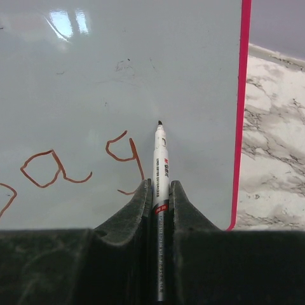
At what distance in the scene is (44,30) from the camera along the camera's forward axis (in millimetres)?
147

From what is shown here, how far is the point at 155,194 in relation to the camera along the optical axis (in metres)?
0.125

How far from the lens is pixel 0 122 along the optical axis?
0.174 m

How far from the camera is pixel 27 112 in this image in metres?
0.171

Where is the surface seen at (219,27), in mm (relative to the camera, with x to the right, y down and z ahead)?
(42, -78, 151)

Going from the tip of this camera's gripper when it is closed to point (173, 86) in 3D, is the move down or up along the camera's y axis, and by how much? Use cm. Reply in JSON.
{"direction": "up", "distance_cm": 6.7}

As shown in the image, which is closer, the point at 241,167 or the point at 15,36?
the point at 15,36

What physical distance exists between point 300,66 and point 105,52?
459 millimetres

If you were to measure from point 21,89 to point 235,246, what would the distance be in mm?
168

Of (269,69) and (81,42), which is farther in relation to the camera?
(269,69)

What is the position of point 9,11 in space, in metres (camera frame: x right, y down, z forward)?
(-0.077, -0.076, 0.140)

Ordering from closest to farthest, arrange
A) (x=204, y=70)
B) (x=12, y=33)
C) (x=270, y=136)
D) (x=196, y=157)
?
(x=12, y=33), (x=204, y=70), (x=196, y=157), (x=270, y=136)

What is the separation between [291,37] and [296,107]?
0.161m

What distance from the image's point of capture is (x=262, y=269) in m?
0.030

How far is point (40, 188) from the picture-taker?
0.711ft

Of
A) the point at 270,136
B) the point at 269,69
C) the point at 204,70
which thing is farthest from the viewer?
the point at 269,69

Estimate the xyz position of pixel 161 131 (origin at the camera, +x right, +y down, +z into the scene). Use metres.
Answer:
(0.007, -0.015, 0.182)

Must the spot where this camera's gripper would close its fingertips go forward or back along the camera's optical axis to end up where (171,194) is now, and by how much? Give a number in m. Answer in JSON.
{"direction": "back", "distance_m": 0.030}

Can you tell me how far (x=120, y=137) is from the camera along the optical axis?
0.198 metres

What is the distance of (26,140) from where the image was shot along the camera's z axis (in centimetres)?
18.4

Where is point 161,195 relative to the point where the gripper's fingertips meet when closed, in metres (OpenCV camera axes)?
(-0.003, 0.001, -0.021)

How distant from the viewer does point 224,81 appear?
0.570ft

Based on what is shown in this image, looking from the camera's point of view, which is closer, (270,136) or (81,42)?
(81,42)

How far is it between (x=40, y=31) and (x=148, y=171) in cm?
13.1

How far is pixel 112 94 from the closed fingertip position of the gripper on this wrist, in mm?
75

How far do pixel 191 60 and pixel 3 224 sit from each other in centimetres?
22.6
